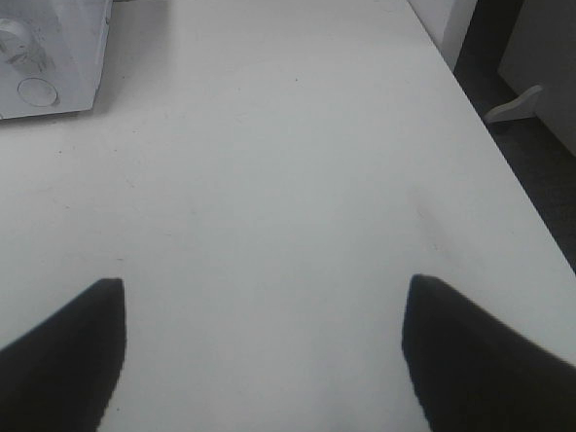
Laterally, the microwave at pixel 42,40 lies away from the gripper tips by 19cm to the left.
